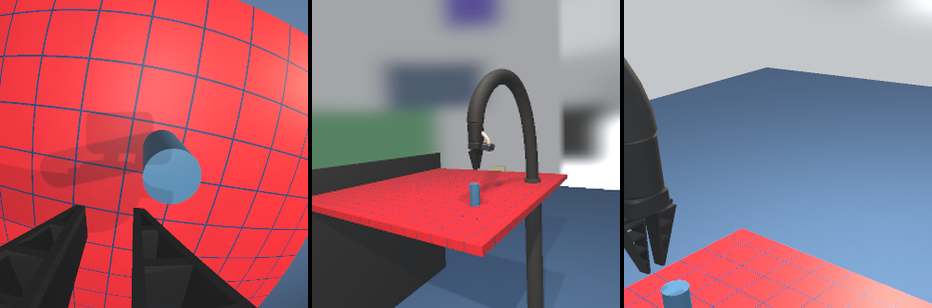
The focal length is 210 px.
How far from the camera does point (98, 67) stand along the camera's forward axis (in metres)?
0.190

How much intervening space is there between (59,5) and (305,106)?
1.039ft

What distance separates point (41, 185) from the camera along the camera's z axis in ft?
0.719

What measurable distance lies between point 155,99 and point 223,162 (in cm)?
10.2

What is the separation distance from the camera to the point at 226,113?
20.9cm

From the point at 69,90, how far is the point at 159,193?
0.142 meters

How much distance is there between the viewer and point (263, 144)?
220 mm

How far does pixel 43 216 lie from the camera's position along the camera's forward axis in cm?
23.0

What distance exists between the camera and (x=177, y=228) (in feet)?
0.796

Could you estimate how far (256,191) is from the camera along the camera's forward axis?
23.6cm

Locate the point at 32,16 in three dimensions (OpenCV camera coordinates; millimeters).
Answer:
(-134, -159, 166)

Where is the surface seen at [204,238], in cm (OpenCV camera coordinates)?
(6.8, 11.1, 25.0)

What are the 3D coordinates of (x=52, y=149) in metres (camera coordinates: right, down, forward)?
(-0.113, -0.005, 0.209)

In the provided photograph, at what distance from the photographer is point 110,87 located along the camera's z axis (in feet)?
0.643

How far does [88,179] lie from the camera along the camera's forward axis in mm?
220
